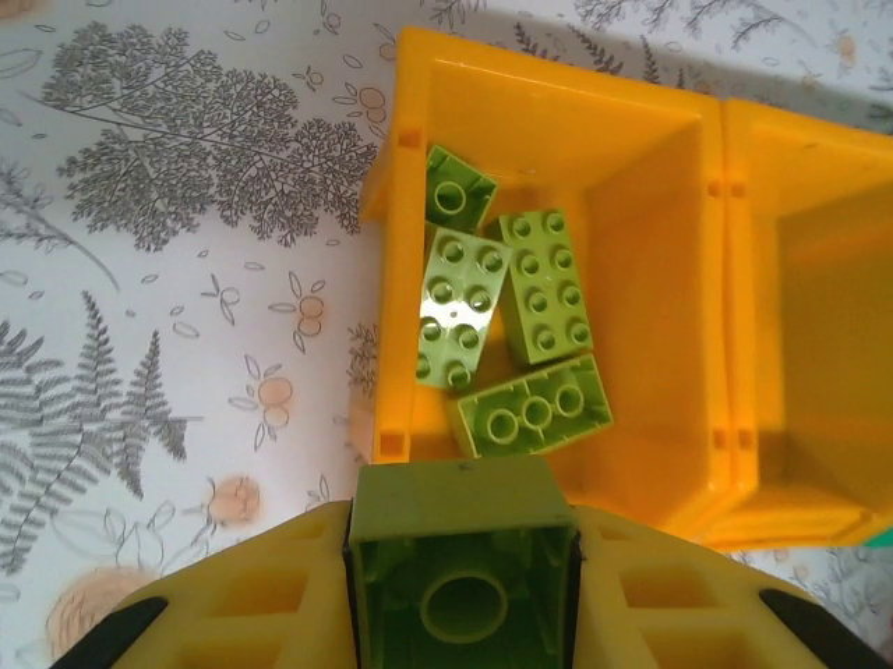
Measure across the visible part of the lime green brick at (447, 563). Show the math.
Actual size ≈ 3.0 cm
Endpoints: (348, 563), (579, 563)
Size in the image = 579 - 348 = 231 px
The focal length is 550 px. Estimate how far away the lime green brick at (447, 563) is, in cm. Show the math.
Depth = focal length * actual size / size in the image = 550 * 3.0 / 231 = 7.1 cm
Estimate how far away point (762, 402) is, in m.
0.285
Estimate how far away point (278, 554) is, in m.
0.073
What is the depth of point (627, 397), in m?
0.227
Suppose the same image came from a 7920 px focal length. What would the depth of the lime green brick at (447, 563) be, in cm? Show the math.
Depth = focal length * actual size / size in the image = 7920 * 3.0 / 231 = 102.9 cm
